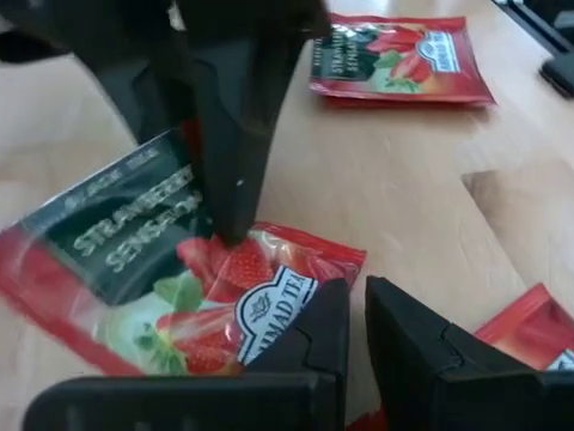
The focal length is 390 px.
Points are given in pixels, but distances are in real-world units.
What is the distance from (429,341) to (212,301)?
4.9 centimetres

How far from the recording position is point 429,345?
64mm

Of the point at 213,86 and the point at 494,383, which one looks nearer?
the point at 494,383

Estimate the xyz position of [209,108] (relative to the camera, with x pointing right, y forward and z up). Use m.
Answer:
(-0.019, 0.096, 0.026)

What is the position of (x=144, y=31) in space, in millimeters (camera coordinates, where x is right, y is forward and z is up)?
(-35, 98, 45)

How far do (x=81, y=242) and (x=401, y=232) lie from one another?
0.095 meters

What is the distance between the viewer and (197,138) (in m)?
0.103

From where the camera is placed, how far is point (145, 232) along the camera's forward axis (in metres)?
0.092

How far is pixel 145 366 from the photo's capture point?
0.081 metres

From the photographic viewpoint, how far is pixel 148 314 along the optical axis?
0.281 feet

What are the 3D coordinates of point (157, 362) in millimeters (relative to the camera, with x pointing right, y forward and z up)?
(-27, 82, -31)

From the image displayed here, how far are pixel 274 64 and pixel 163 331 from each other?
7.3cm

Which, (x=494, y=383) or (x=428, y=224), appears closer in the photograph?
(x=494, y=383)

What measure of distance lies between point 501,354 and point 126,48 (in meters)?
0.103

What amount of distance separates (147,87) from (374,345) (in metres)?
0.085

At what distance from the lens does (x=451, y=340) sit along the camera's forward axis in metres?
0.066

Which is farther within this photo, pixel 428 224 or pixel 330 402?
pixel 428 224

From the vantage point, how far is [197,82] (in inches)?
3.70

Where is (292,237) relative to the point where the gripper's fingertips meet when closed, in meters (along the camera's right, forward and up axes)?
(-0.017, 0.002, 0.014)

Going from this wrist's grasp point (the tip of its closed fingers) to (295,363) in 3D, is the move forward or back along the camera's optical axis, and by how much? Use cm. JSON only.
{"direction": "back", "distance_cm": 4.7}

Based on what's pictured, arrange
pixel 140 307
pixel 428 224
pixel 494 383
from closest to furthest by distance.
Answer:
pixel 494 383 → pixel 140 307 → pixel 428 224

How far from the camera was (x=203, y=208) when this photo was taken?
10.3cm

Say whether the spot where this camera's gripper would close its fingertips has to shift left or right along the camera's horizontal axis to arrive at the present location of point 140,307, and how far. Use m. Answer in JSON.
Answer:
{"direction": "left", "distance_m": 0.050}

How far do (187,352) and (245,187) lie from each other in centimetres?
4.3

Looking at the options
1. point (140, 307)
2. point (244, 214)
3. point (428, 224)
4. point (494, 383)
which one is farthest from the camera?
point (428, 224)

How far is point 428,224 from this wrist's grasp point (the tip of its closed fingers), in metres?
0.043

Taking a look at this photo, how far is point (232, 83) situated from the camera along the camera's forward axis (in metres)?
0.094
